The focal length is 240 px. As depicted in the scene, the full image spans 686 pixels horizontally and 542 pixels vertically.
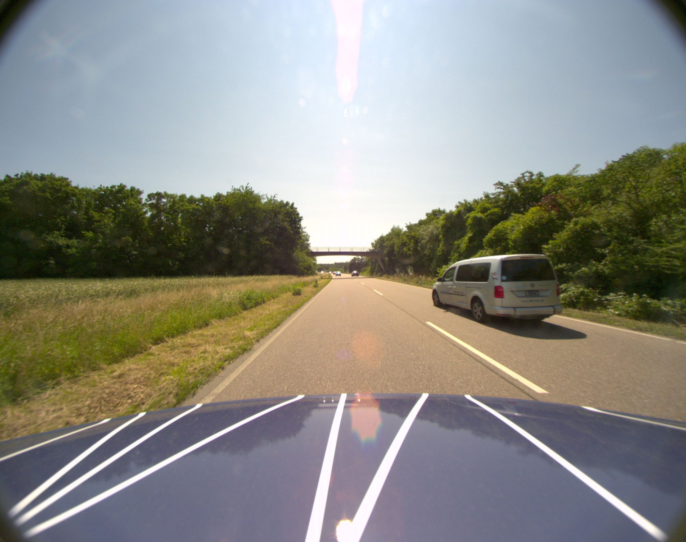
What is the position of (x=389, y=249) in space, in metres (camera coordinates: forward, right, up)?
(48.12, 8.96, 4.83)

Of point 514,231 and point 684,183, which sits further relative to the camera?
point 514,231

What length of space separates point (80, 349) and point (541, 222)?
1725cm

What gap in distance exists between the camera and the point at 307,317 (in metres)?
8.82

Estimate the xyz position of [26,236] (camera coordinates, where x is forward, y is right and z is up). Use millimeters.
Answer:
(37951, -50080, 5849)

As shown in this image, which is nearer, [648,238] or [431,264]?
[648,238]

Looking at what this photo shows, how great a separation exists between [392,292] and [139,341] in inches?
556

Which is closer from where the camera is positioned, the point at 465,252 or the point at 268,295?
the point at 268,295

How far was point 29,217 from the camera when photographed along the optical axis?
116ft

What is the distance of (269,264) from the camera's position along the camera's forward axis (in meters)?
40.8

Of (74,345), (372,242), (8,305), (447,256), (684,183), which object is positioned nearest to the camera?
(74,345)

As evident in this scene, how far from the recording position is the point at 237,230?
157 feet

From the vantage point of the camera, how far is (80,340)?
13.4ft

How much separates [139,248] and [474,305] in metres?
45.7

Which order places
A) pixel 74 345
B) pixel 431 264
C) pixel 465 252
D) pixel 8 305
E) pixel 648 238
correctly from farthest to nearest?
pixel 431 264 > pixel 465 252 > pixel 648 238 > pixel 8 305 > pixel 74 345

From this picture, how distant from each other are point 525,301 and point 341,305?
7893 millimetres

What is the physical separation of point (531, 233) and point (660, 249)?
22.0ft

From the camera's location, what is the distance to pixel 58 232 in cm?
3416

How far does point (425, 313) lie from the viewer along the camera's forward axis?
899cm

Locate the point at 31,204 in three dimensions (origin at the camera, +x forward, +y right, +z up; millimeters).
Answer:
(33730, -43745, 9679)

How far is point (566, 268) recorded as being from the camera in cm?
414

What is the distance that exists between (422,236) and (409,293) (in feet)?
58.1

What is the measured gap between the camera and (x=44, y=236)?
33426mm
